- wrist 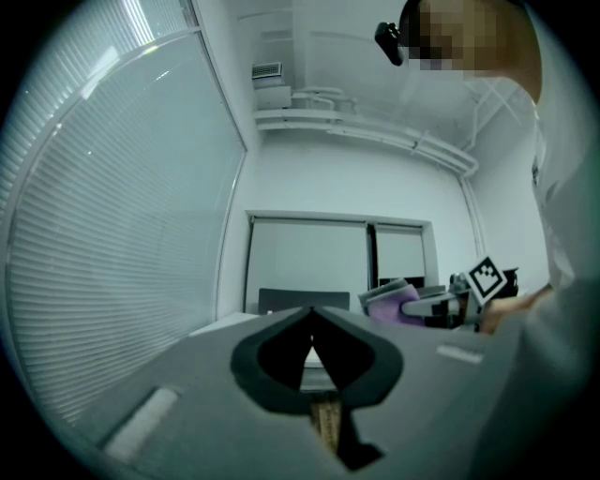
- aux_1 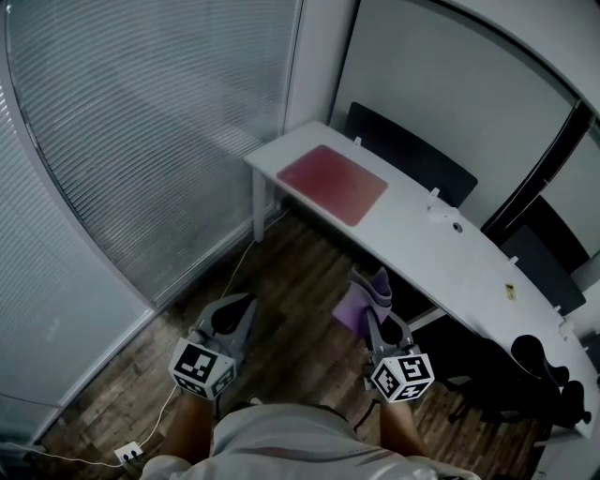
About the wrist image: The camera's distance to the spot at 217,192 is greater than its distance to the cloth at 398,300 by 87 centimetres.
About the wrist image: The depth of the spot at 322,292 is 129 centimetres.
